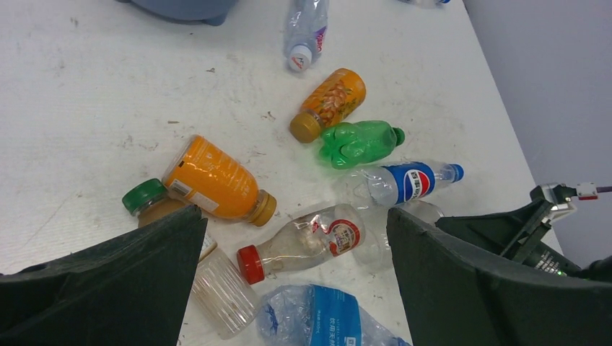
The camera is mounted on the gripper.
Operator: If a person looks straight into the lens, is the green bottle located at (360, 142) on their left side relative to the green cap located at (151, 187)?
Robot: yes
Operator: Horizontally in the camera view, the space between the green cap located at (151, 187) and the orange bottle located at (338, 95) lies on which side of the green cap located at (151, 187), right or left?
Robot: right
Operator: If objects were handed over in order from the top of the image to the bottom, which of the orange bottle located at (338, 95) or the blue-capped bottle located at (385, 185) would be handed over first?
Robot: the orange bottle
